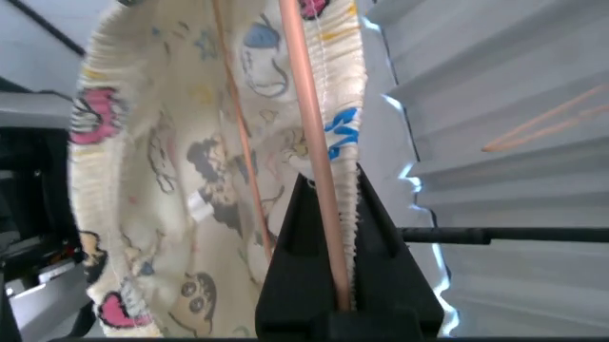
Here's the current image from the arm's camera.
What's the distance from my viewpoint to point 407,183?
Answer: ~59.1 in
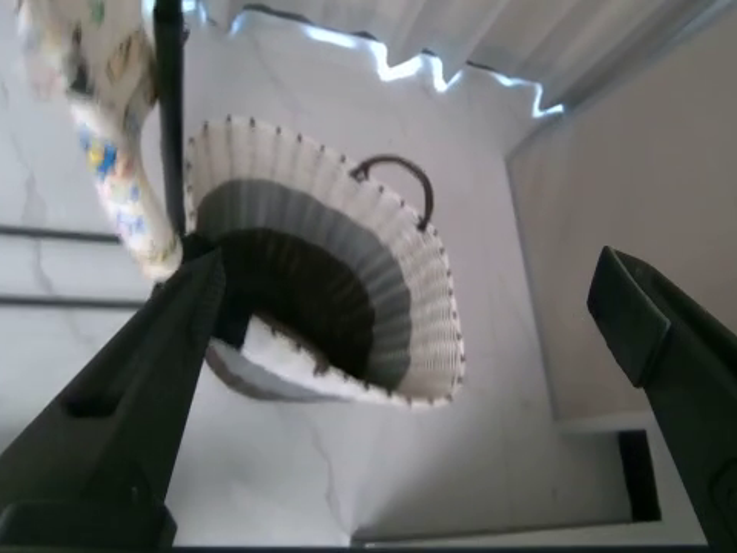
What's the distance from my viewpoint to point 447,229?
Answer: ~53.8 in
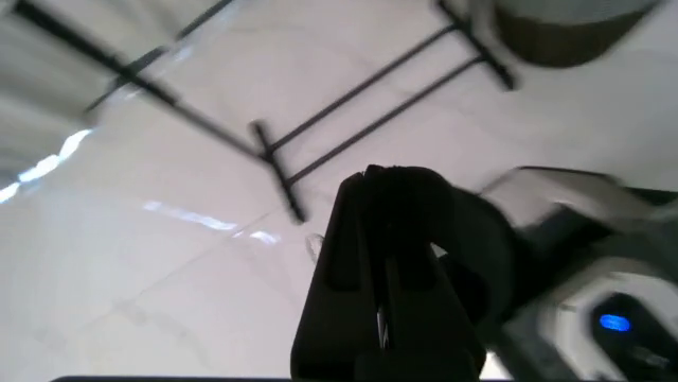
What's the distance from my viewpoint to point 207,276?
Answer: ~44.3 in
